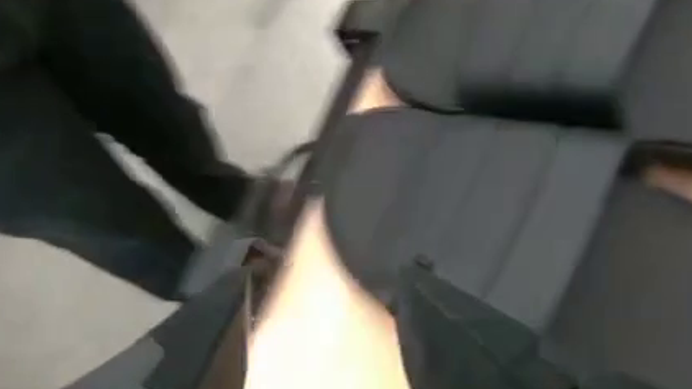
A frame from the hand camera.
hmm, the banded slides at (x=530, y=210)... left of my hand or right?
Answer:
right
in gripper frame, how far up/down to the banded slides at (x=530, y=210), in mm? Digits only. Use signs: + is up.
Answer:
-30
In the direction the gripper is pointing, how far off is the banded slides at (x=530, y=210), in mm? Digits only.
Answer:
116
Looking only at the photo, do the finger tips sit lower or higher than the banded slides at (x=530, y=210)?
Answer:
lower
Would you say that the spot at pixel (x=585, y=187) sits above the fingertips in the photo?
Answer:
yes
